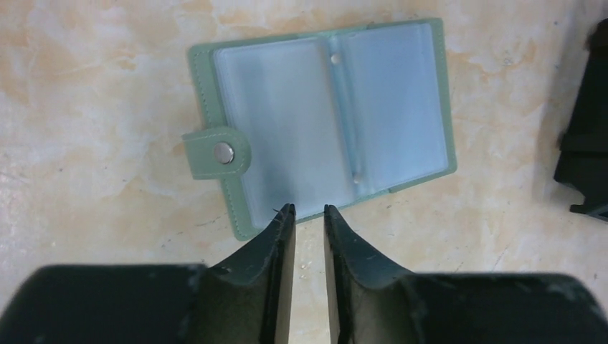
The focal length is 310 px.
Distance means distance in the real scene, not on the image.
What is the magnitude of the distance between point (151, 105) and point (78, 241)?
0.073 m

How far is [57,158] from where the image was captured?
138mm

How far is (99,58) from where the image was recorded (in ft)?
0.459

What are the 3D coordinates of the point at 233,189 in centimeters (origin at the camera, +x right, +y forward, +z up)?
(-4.1, 16.6, -0.9)

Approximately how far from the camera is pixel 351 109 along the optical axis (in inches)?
7.38

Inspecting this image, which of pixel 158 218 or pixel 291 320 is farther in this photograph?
pixel 291 320

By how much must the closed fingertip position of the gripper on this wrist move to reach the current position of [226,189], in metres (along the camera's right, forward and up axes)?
(-0.044, 0.017, 0.010)

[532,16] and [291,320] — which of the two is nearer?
[291,320]

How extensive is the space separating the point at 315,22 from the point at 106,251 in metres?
0.162

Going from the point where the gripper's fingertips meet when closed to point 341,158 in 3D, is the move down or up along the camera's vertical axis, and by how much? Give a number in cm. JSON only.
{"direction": "up", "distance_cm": 2.7}

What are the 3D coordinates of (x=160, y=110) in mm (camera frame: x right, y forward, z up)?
(-73, 151, 30)

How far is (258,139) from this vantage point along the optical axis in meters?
0.167

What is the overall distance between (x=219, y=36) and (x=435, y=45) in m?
0.140

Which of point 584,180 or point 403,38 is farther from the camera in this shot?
point 584,180

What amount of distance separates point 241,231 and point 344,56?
0.380 ft

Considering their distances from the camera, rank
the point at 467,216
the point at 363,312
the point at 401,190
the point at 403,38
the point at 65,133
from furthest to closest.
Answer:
the point at 467,216 → the point at 401,190 → the point at 403,38 → the point at 65,133 → the point at 363,312

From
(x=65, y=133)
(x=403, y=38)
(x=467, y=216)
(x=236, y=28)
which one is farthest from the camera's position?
(x=467, y=216)

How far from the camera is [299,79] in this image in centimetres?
17.3

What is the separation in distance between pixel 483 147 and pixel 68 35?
0.261 m

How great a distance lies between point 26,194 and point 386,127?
0.189 m

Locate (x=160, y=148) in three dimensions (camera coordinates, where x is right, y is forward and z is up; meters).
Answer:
(-0.074, 0.153, 0.012)

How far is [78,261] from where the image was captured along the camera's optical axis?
0.475 ft

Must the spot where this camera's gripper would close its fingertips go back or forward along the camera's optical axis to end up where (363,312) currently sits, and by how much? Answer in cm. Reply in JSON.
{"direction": "back", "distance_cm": 9.9}

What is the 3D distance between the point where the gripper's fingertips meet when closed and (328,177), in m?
0.040

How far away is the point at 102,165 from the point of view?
14.5 cm

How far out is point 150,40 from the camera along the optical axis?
5.77 inches

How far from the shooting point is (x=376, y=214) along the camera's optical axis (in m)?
0.204
